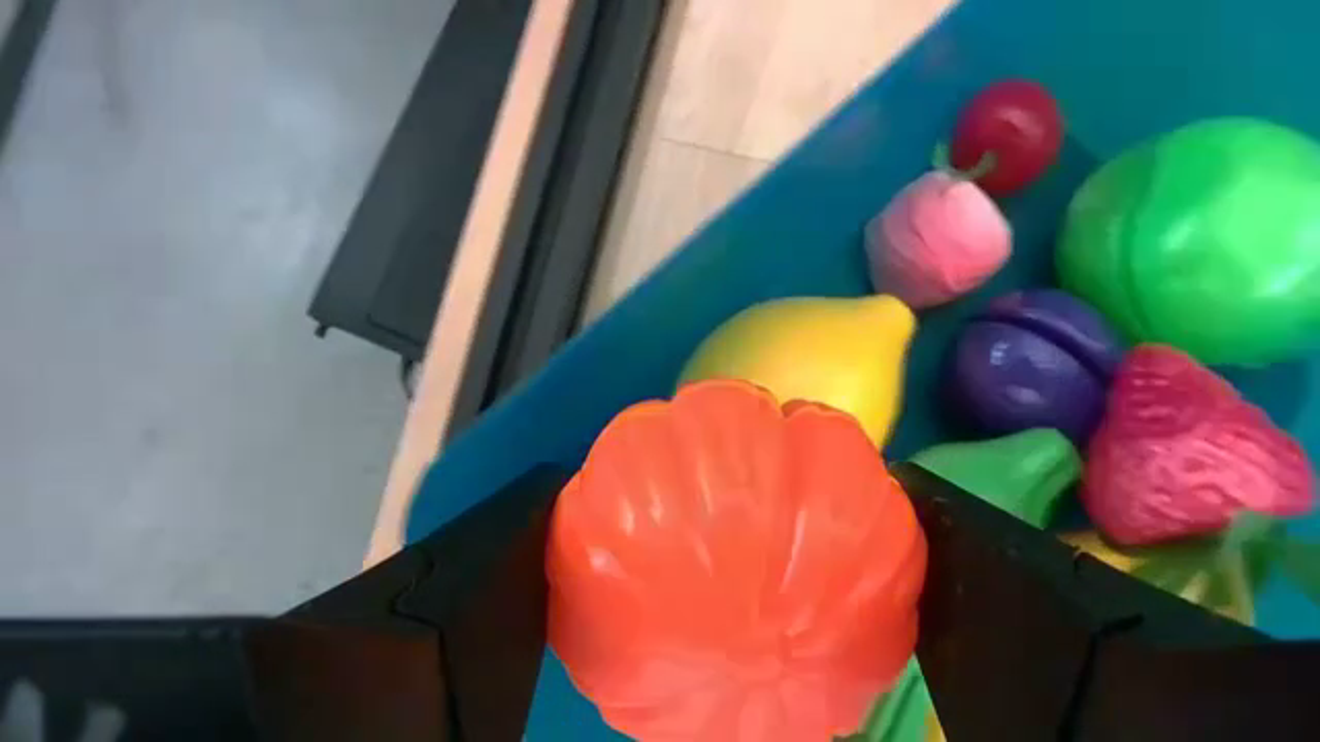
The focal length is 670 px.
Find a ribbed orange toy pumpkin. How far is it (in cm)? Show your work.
Pixel: (735, 559)
Edge pixels: (547, 561), (925, 561)
Size in the image = 925 - 547 = 378 px
Physical size ~ 4.6 cm
Depth = focal length * physical size / size in the image = 670 * 4.6 / 378 = 8.2 cm
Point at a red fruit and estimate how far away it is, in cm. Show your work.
Pixel: (1011, 122)
Edge pixels: (970, 103), (1047, 167)
Size in the image = sqrt((1047 - 970)**2 + (167 - 103)**2) = 100 px
Physical size ~ 2.3 cm
Depth = focal length * physical size / size in the image = 670 * 2.3 / 100 = 15.4 cm
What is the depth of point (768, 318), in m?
0.128
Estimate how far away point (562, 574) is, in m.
0.082
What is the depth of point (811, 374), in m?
0.123
